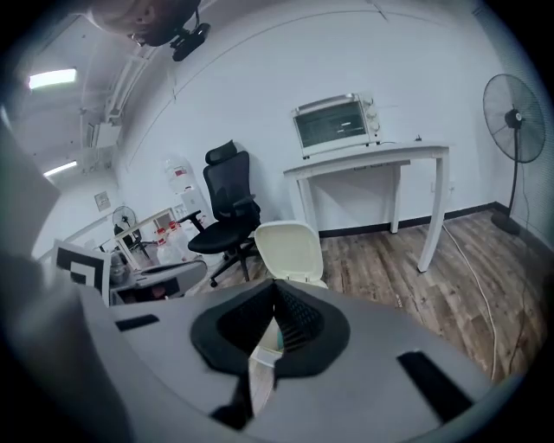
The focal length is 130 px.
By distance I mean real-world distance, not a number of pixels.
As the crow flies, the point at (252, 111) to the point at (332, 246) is 1397 mm.
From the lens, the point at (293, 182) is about 570 mm away.
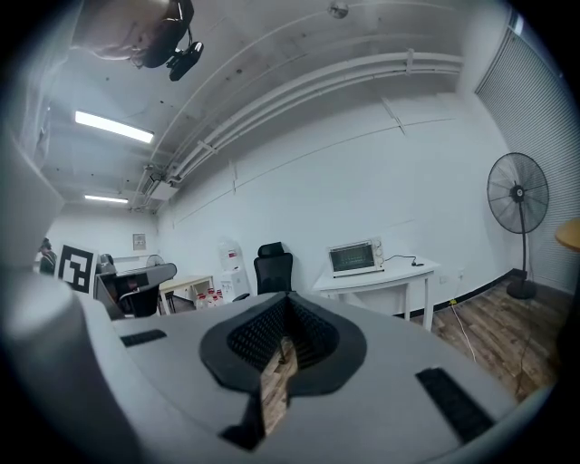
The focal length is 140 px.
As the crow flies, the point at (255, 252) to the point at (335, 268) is 1208 mm.
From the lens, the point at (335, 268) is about 1011 mm away.
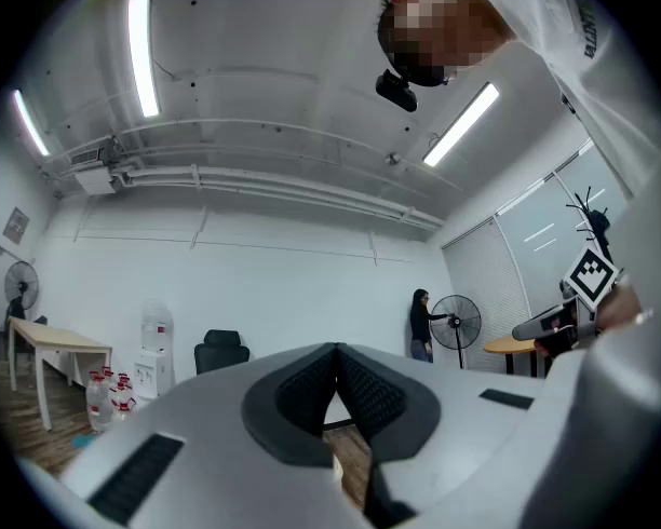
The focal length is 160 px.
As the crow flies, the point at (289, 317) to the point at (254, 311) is 388 mm.
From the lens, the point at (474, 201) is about 2020 mm away.
